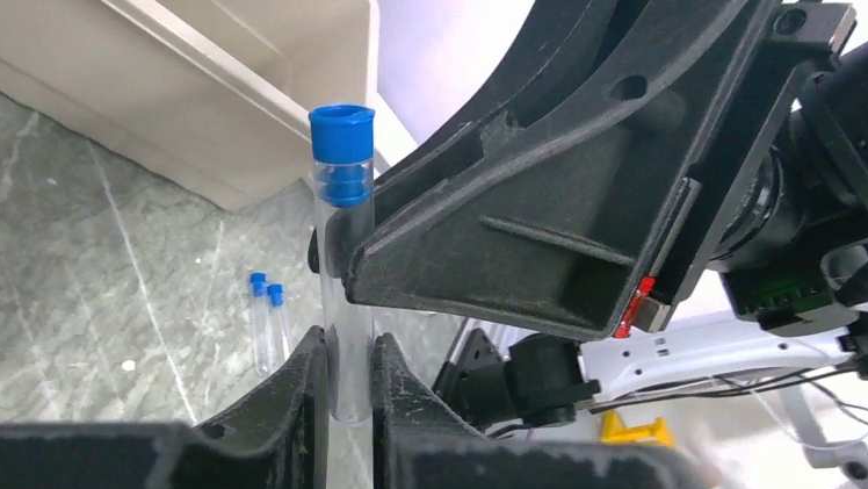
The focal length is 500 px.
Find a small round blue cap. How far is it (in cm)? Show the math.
Position in the image: (342, 122)
Opposite edges: (311, 134), (373, 134)
Apparent span = 373 - 311 = 62 px
Physical span ≈ 1.3 cm
Depth = focal length · physical span / apparent span = 500 · 1.3 / 62 = 10.5 cm
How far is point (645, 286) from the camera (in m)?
0.14
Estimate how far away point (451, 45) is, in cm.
65.2
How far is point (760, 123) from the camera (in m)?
0.13
